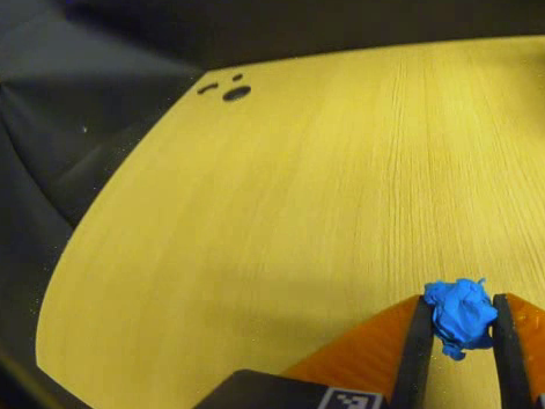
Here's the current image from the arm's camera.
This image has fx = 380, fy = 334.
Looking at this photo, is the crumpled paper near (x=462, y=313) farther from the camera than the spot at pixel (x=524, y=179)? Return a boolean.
false
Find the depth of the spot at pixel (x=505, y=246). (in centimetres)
In this image, the depth of the spot at pixel (x=505, y=246) is roughly 24.4 centimetres.
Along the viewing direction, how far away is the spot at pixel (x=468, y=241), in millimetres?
Seen from the camera, the spot at pixel (x=468, y=241) lies at a depth of 263 millimetres.
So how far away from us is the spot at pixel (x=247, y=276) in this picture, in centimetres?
Relative to the camera, the spot at pixel (x=247, y=276) sits at a depth of 32.9 centimetres.
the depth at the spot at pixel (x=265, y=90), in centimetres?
From where the picture was taken, the spot at pixel (x=265, y=90) is about 59.1 centimetres away.
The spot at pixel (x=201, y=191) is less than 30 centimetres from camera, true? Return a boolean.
false
